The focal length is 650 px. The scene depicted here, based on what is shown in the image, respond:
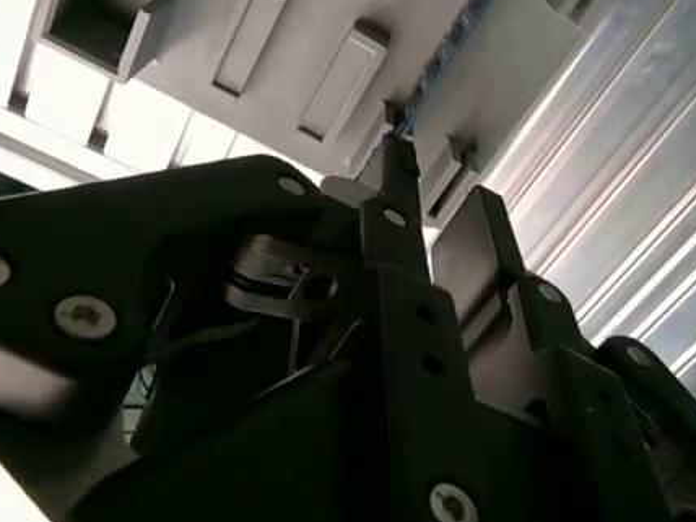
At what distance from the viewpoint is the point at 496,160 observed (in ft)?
1.05

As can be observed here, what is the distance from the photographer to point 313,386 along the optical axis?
0.273 ft

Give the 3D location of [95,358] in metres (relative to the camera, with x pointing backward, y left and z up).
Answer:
(-0.071, 0.027, -0.010)

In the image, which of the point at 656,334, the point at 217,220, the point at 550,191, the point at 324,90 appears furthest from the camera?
the point at 656,334

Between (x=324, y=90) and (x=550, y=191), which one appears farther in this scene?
(x=550, y=191)

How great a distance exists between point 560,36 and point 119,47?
19.2 cm

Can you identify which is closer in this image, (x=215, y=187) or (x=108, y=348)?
(x=108, y=348)

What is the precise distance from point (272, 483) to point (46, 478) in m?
0.02

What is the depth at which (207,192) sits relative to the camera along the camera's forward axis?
0.10m

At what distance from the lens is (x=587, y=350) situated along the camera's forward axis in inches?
4.67

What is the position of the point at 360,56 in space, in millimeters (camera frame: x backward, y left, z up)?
(-279, -6, 90)

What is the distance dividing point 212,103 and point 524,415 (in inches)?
9.80

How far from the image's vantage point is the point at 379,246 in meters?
0.11

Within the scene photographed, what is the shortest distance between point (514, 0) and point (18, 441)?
0.858 feet

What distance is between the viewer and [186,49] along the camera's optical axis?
29.3 cm

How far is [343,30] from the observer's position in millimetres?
283

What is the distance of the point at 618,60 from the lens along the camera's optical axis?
28.7 centimetres

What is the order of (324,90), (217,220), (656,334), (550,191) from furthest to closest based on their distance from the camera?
(656,334) > (550,191) > (324,90) > (217,220)

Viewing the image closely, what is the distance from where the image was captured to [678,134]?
1.000ft

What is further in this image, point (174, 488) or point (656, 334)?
point (656, 334)

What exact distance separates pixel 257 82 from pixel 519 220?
0.15m

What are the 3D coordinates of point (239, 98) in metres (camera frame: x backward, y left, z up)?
(-0.303, 0.050, 0.076)
